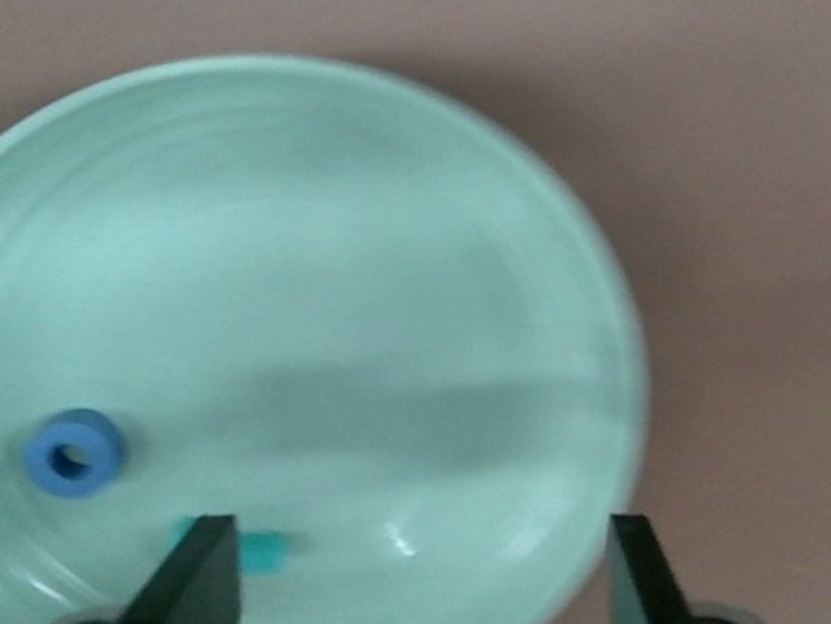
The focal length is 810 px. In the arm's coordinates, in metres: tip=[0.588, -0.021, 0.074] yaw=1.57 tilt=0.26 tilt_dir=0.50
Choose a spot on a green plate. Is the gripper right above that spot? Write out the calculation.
Green plate: pixel (249, 209)
Spot straight below the gripper: (404, 371)
Error right in the picture ≈ -0.039 m
Error up in the picture ≈ 0.051 m
Picture right, in the arm's axes = (cos(yaw), sin(yaw)) = (cos(1.57), sin(1.57)) = (0.001, 1.000)
Picture up, in the arm's axes = (-sin(yaw), cos(yaw)) = (-1.000, 0.001)
Move = error right × picture right + error up × picture up = -0.039 × (0.001, 1.000) + 0.051 × (-1.000, 0.001) = (-0.051, -0.039) m
New position = tip + move = (0.588, -0.021) + (-0.051, -0.039) = (0.537, -0.060) m
Length of the move = √((-0.051)² + (-0.039)²) = 0.064 m
Lined up (within 0.02 m)? 0.064 ≥ 0.02, so no
